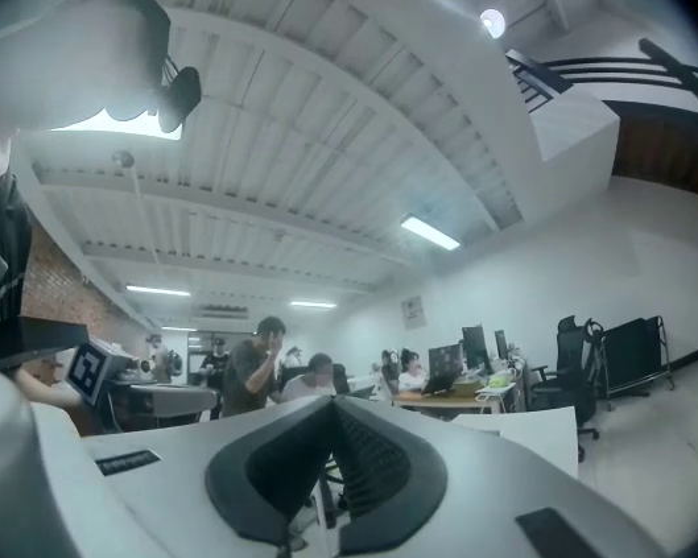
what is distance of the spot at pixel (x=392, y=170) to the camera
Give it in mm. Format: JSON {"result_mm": 2369}
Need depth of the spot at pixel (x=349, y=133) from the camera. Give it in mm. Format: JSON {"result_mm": 1860}
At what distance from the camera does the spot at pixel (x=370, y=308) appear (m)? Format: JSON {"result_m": 5.459}
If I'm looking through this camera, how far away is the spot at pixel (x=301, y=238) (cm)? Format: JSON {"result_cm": 339.8}
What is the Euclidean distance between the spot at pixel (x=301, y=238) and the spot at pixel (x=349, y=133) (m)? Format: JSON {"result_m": 1.922}
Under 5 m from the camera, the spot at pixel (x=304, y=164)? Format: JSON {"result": true}
